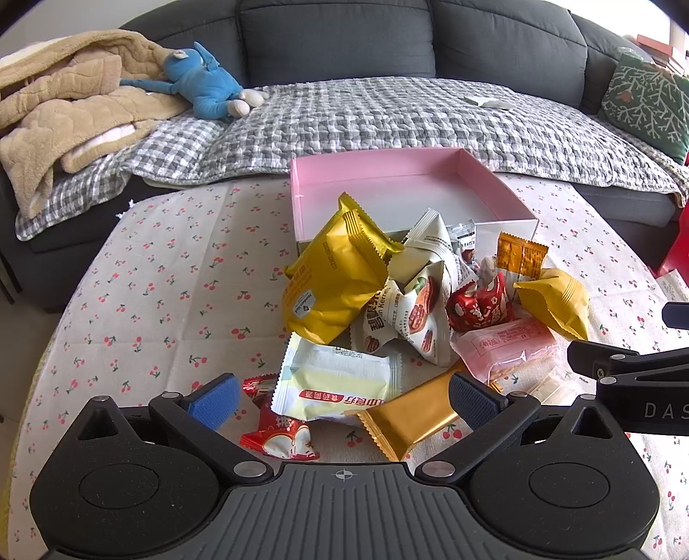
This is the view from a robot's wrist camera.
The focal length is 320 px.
distance the red packet at 280,436 to the pink box at 395,183: 361 millimeters
closest to lens, the pink box at 395,183 or the red packet at 280,436: the red packet
the gold snack packet at 340,269 breadth: 57 millimeters
